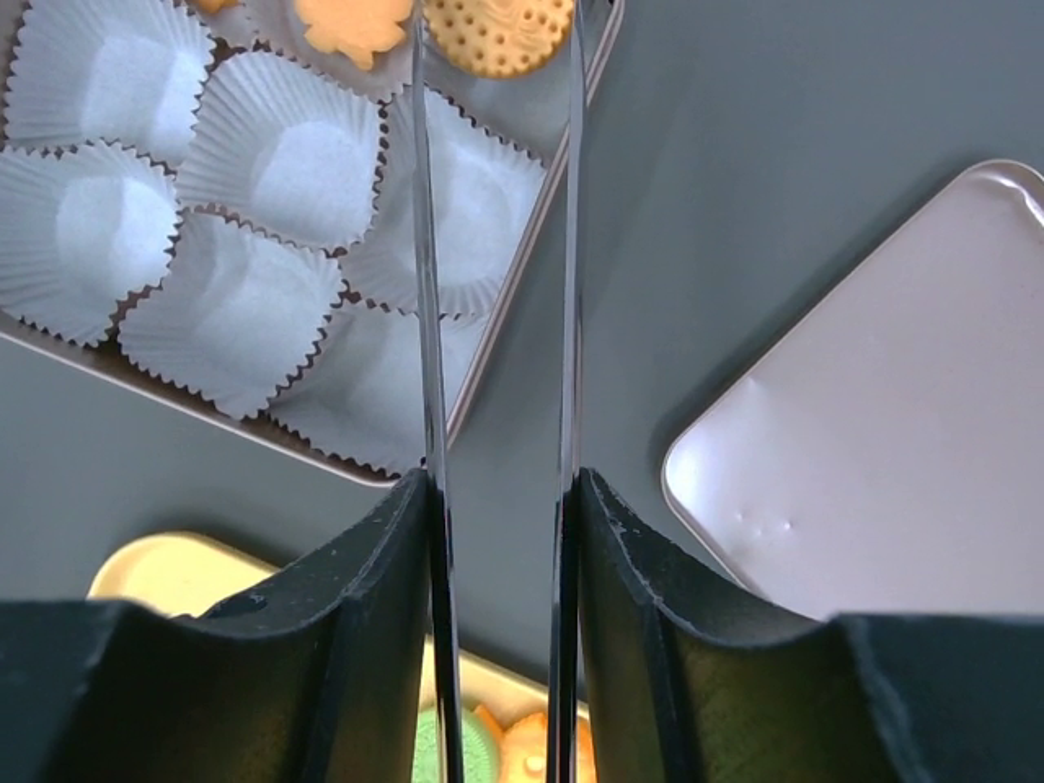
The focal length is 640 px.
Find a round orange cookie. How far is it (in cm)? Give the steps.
Location: (498, 39)
Endpoints: (434, 39), (565, 39)
Size in pixels = 565 - 434 = 131 px
True size ≈ 4.7 cm
Depth = focal length × true size / size in pixels = 640 × 4.7 / 131 = 23.0 cm
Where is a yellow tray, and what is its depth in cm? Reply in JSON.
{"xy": [172, 571], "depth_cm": 25.9}
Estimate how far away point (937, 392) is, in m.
0.253
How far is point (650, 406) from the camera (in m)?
0.254
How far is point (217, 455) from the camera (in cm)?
25.7
